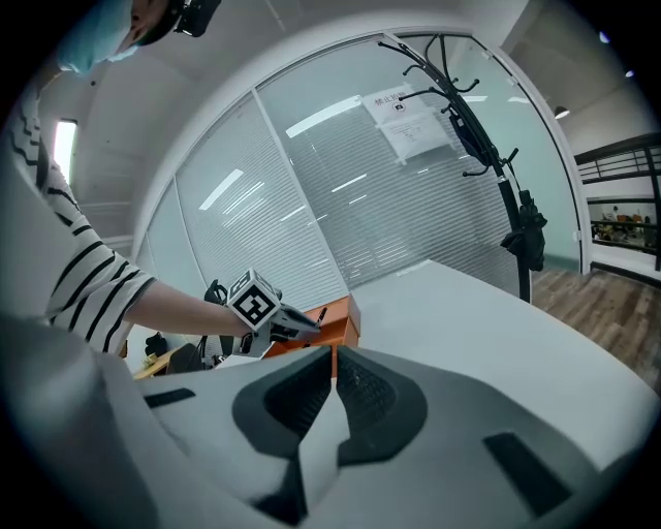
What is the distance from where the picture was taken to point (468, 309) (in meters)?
0.267

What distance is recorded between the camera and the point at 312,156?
75.2 cm

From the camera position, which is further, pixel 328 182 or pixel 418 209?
pixel 328 182

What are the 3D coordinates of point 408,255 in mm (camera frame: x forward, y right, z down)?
(740, 387, -61)

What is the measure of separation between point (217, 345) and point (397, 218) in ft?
5.722

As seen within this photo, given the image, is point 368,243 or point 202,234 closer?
point 368,243

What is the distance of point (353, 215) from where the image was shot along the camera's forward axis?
2.518 ft

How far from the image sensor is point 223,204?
0.924 metres

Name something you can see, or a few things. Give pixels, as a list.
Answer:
- box (341, 329)

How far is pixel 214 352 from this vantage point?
47.88 inches

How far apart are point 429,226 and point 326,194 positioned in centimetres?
54.8

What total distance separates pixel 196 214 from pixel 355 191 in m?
1.267

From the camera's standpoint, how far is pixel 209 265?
1.063m

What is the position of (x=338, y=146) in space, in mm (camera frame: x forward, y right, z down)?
(710, 35, -651)

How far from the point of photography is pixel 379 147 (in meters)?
0.664

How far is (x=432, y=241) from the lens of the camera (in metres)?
0.698

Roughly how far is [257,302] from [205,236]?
48.03 inches

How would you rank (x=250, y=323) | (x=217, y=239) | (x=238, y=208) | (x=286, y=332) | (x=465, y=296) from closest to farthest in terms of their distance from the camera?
(x=250, y=323) → (x=286, y=332) → (x=465, y=296) → (x=238, y=208) → (x=217, y=239)
